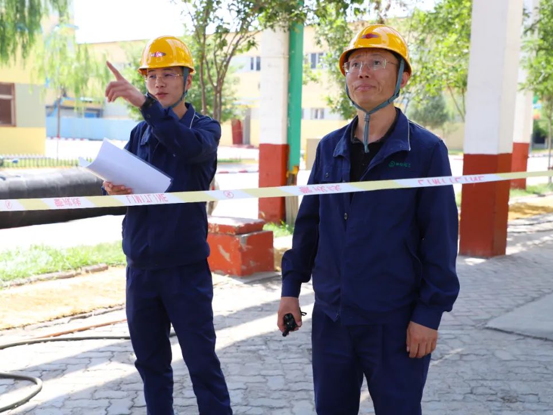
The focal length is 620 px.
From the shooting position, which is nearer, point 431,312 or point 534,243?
point 431,312

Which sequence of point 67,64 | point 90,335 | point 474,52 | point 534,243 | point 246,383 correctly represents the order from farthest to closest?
1. point 67,64
2. point 534,243
3. point 474,52
4. point 90,335
5. point 246,383

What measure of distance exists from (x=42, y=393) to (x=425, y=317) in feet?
9.40

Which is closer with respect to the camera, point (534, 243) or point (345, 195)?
point (345, 195)

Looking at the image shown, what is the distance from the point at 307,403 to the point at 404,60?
243cm

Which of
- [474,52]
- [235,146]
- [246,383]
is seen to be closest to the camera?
[246,383]

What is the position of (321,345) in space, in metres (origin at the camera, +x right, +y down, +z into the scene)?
(0.18, 0.56, 2.55)

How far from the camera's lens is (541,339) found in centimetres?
540

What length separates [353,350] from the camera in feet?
8.15

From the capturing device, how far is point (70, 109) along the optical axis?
216 feet

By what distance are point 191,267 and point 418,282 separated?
123 cm

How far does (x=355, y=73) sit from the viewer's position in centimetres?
252

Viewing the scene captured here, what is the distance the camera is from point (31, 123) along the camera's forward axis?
95.0ft

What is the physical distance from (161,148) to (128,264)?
0.64 metres

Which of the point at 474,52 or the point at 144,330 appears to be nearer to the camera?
the point at 144,330

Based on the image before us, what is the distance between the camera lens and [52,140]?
4946 centimetres

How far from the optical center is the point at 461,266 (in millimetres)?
8444

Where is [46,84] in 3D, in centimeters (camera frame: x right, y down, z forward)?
(-1080, -577, 2922)

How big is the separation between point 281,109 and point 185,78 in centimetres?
769

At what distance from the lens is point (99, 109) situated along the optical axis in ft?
221

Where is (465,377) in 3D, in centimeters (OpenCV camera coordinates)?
(137, 123, 452)

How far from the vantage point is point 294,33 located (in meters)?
10.6

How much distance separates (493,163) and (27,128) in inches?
987
